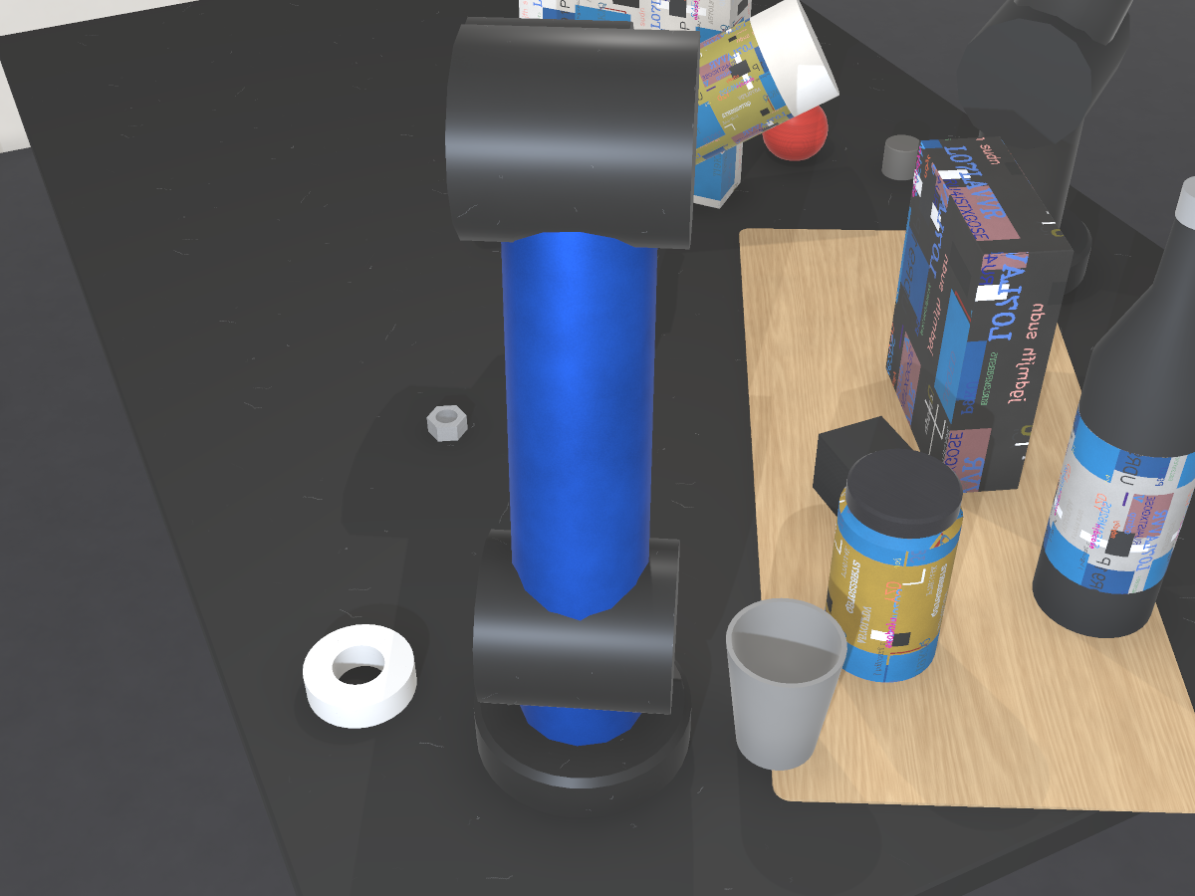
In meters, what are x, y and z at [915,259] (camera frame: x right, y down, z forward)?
(0.229, -0.136, 1.037)

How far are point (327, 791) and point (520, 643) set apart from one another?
0.552ft

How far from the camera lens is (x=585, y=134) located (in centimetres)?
60.7

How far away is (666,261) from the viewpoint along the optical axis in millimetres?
1264

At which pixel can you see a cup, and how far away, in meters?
[782, 655], 0.847 meters

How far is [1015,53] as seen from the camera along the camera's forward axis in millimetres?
1084

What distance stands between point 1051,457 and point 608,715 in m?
0.43

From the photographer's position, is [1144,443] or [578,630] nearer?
[578,630]

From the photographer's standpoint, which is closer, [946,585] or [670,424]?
[946,585]

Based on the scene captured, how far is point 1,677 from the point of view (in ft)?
6.33

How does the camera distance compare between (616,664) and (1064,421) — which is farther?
(1064,421)

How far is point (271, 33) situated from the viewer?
64.56 inches

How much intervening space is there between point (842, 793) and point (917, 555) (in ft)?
0.47

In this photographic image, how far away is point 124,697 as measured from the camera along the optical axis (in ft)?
6.24

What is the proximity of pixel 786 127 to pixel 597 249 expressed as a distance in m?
0.77

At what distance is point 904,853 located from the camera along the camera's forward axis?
79.6cm

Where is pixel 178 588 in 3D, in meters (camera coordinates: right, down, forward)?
(-0.596, 0.201, 2.054)

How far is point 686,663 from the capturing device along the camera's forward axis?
0.91m
